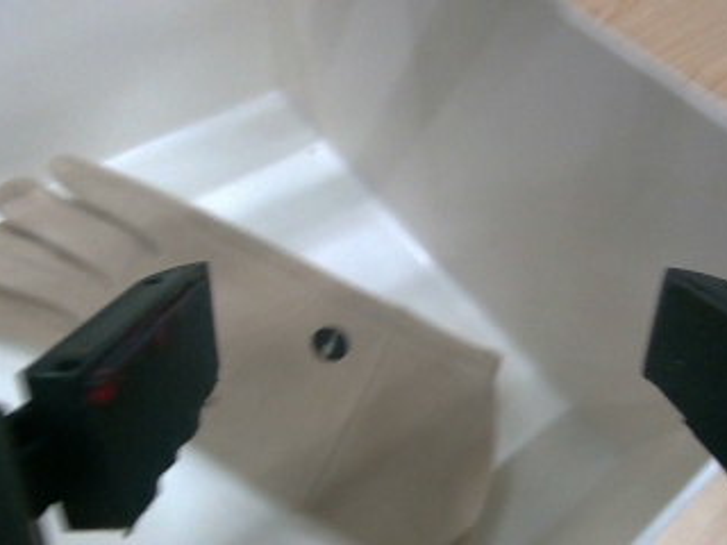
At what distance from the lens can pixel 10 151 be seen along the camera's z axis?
243 millimetres

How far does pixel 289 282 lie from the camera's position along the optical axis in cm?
20.9

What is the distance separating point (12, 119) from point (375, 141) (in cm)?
16.9

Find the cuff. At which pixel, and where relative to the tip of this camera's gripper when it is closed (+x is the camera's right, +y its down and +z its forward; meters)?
(360, 432), offset (-0.016, 0.053, 0.073)

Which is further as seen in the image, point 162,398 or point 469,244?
point 469,244

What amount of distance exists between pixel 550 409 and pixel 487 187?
0.100 meters

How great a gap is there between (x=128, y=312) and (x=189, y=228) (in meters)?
0.148

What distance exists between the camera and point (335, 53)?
0.785 ft

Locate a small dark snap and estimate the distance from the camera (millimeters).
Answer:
(328,344), 199 millimeters

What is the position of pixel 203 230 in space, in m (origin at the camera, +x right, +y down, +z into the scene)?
(-0.068, -0.018, 0.213)

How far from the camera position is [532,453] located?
0.199m

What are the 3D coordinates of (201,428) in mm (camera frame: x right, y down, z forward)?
(-59, 57, 182)

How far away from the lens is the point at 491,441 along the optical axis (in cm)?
19.4

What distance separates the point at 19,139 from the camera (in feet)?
0.796

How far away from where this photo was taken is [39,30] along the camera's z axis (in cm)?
21.7

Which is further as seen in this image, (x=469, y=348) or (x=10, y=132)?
(x=10, y=132)

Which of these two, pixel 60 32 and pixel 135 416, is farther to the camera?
pixel 60 32

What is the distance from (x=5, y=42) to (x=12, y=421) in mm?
224

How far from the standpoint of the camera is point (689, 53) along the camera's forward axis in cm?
35.5
